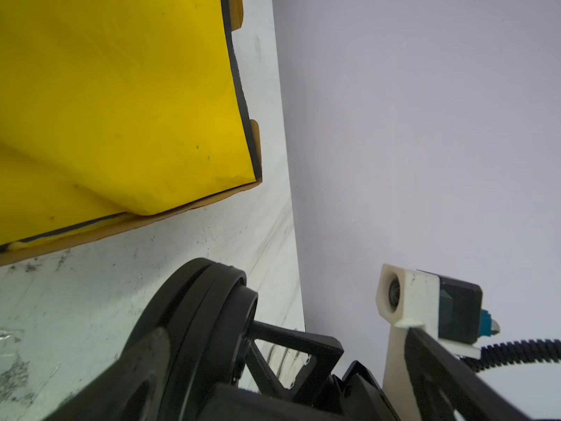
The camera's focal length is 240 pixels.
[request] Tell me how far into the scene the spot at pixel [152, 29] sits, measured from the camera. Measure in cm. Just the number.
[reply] 16.8
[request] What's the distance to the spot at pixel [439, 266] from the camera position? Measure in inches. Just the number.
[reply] 15.8
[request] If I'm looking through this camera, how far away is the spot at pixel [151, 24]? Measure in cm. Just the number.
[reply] 16.7
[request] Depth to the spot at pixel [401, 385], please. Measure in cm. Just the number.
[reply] 13.7
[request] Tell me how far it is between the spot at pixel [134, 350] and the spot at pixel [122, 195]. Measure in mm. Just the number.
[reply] 94
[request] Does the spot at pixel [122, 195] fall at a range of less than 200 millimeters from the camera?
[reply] Yep
